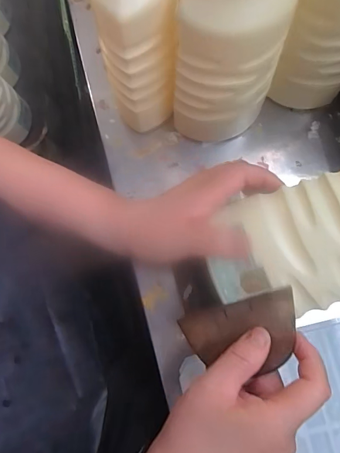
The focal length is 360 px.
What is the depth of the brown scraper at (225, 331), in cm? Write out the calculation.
Endpoints: (180, 329), (293, 299)
True size ~ 9.0 cm
Apparent size = sqrt((293 - 180)**2 + (329 - 299)**2) = 117 px
Distance from the camera = focal length * true size / apparent size = 360 * 9.0 / 117 = 27.7 cm
